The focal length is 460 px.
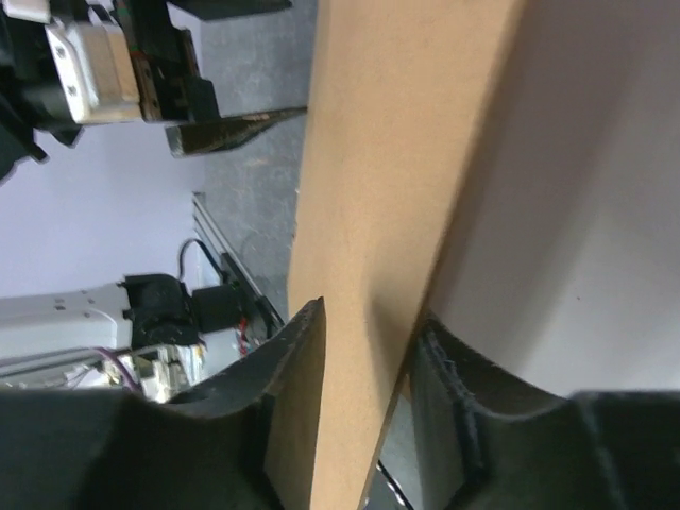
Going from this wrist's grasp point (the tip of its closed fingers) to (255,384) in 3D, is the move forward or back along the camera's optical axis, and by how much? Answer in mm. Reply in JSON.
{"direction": "back", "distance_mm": 69}

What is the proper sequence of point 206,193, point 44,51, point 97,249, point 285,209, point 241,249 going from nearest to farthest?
point 44,51
point 285,209
point 241,249
point 206,193
point 97,249

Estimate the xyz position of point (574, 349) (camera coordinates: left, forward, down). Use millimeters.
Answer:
(-101, 191, 41)

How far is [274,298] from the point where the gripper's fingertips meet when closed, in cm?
40.0

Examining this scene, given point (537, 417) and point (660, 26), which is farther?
point (660, 26)

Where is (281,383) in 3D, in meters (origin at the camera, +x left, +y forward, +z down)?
(0.010, 0.082, 0.023)

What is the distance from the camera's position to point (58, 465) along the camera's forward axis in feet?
0.10

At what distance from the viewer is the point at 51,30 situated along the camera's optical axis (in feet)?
0.83

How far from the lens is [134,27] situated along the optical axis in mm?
302

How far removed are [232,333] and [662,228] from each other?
640 mm

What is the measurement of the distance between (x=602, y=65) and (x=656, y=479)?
18.0 centimetres

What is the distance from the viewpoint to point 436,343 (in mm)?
101

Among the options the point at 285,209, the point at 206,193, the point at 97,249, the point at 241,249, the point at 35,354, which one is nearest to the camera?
the point at 285,209

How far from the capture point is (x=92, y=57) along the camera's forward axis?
0.848ft

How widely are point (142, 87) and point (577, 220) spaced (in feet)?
0.92

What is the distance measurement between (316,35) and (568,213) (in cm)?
26.2

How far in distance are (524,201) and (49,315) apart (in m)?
0.50

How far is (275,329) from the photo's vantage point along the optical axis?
0.55 m

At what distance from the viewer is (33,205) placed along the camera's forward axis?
0.76 metres

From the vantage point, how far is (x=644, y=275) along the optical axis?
0.16 metres

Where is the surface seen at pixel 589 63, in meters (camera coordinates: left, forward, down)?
(-0.096, 0.170, -0.074)

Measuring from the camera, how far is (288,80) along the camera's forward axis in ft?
1.39

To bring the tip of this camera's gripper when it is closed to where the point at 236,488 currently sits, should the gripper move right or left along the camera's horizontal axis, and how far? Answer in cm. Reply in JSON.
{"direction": "left", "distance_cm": 2.1}

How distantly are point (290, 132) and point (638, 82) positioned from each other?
32.2 centimetres

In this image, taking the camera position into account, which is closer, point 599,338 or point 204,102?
point 599,338

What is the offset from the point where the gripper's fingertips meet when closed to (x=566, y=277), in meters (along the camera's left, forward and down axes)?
(-0.089, 0.041, -0.007)

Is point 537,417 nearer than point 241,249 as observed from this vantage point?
Yes
